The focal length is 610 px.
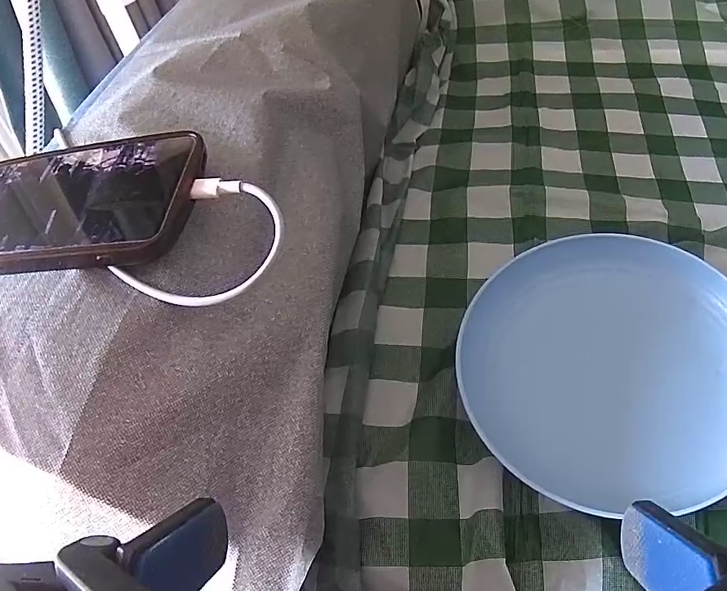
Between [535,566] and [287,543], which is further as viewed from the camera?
[535,566]

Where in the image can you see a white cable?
(278, 227)

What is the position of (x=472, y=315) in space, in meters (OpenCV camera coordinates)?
(0.065, 0.012, 0.361)

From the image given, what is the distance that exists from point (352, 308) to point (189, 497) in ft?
0.602

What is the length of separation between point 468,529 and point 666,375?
0.151m

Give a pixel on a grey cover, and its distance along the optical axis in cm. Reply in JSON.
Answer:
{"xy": [218, 157], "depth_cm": 30.5}

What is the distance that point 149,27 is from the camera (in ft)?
2.716

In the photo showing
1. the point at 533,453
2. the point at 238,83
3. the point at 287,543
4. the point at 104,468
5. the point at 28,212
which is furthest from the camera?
the point at 238,83

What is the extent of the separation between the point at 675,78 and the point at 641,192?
17.9 cm

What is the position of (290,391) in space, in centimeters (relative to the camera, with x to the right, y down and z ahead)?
(-3.3, 4.3, 27.1)

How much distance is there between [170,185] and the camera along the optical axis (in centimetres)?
26.5

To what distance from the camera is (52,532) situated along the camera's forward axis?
0.692ft

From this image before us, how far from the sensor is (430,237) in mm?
441

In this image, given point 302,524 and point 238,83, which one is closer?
point 302,524

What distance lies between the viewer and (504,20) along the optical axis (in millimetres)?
598

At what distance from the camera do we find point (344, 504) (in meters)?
0.305

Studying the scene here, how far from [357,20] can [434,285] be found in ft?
0.674

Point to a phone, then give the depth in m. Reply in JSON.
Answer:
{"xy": [67, 202], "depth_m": 0.270}

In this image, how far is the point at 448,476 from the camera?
0.320 metres

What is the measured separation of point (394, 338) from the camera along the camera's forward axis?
1.268 ft
